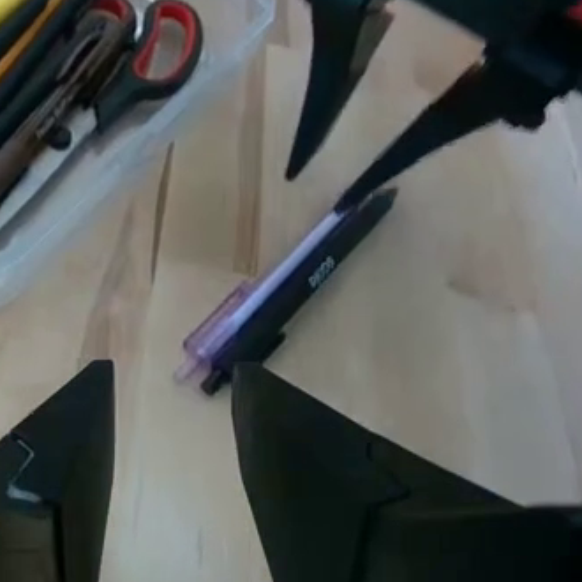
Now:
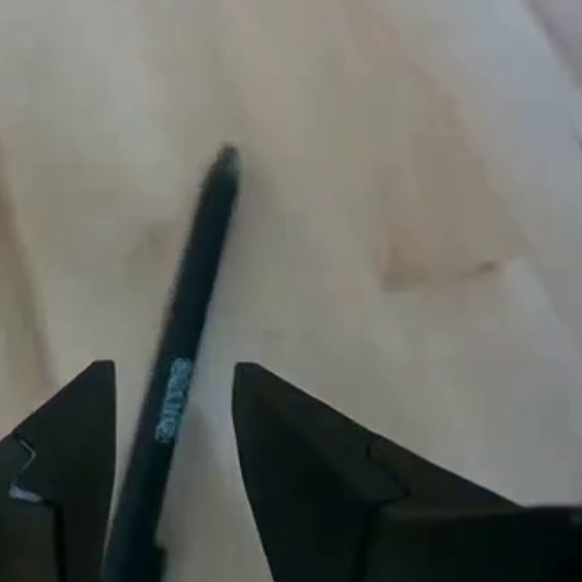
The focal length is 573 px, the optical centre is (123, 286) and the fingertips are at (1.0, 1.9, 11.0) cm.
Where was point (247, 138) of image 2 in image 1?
[404, 188]
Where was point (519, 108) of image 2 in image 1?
[564, 242]
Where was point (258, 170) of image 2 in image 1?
[403, 204]
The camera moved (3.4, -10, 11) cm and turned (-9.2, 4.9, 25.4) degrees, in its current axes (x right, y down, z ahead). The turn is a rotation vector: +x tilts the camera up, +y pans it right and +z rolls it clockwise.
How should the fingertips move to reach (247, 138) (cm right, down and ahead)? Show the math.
Same point in image 1: (404, 188)
Lens distortion: small
With the camera's turn undone = (404, 188) rotated by (9.2, -4.9, -25.4) degrees = (271, -8)
Disparity in y = -8 - 138 = -146 px
Pixels from centre = -8 - 286 = -294 px
Depth = (focal length * move down - pixels from centre * move ahead) / disparity = (573 * (-10) - (-294) * 11) / (-146) = (-5730 - (-3234)) / (-146) = -2496 / (-146) = 17.1 cm
Right of the camera = (x - centre x) * depth / focal length = (247 - 123) * 17.1 / 573 = 3.7 cm
Down from the camera = (y - centre y) * depth / focal length = (138 - 286) * 17.1 / 573 = -4.4 cm
Offset = (right, down, depth) - fingertips = (3.7, -4.4, 17.1) - (1.0, 1.9, 11.0) = (2.7, -6.3, 6.1) cm
Is that point where the fingertips would close? no
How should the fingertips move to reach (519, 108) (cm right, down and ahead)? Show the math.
Same point in image 1: (564, 242)
Lens distortion: small
With the camera's turn undone = (564, 242) rotated by (9.2, -4.9, -25.4) degrees = (432, -20)
Disparity in y = -20 - 108 = -128 px
Pixels from centre = -20 - 286 = -306 px
Depth = (focal length * move down - pixels from centre * move ahead) / disparity = (573 * (-10) - (-306) * 11) / (-128) = (-5730 - (-3366)) / (-128) = -2364 / (-128) = 18.5 cm
Right of the camera ≈ 13.0 cm
Down from the camera ≈ -5.8 cm
Offset = (right, down, depth) - fingertips = (13.0, -5.8, 18.5) - (1.0, 1.9, 11.0) = (12.0, -7.7, 7.5) cm
Is that point where the fingertips would close? no
